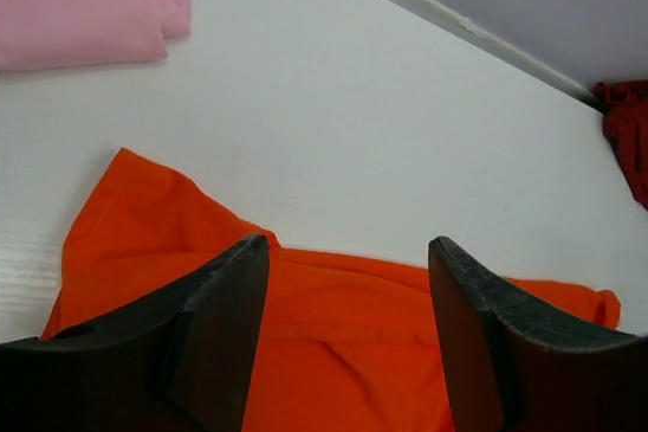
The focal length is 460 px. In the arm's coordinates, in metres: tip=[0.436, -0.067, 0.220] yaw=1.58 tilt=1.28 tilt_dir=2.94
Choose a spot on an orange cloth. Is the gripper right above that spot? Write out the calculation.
Orange cloth: pixel (347, 393)
Where the gripper would land: (187, 296)
Gap right in the image ≈ 0.128 m
Gap up in the image ≈ -0.066 m
Image right, in the arm's axes = (cos(yaw), sin(yaw)) = (cos(1.58), sin(1.58)) = (-0.009, 1.000)
Image up, in the arm's axes = (-sin(yaw), cos(yaw)) = (-1.000, -0.009)
Move = gap right × image right + gap up × image up = 0.128 × (-0.009, 1.000) + (-0.066) × (-1.000, -0.009) = (0.065, 0.129) m
Goal = tip + move = (0.436, -0.067) + (0.065, 0.129) = (0.501, 0.062) m
Length of the move = √(0.065² + 0.129²) = 0.144 m
Lined up (within 0.02 m)? 0.144 ≥ 0.02, so no
